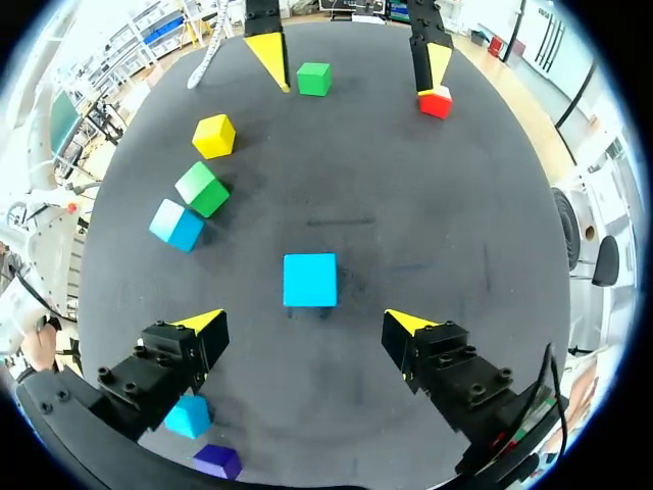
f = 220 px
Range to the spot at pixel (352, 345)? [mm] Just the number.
133
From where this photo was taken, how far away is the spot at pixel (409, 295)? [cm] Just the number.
14
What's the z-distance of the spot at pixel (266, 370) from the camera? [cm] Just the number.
13
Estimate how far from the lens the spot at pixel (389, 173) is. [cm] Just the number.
17
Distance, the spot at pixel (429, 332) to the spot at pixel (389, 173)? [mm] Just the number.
135
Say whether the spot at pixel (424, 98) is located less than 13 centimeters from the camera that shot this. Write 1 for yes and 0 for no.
0
